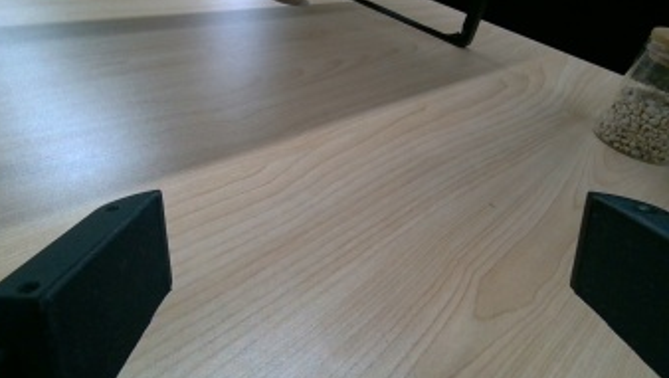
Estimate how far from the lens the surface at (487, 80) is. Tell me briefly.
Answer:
In camera coordinates, the surface at (487, 80) has a depth of 43.7 centimetres.
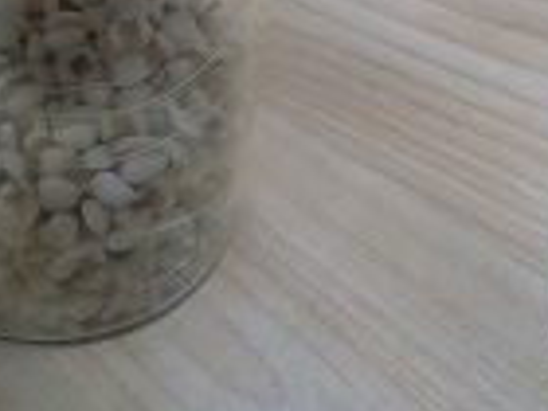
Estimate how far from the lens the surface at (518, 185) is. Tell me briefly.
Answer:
In camera coordinates, the surface at (518, 185) has a depth of 18.4 centimetres.
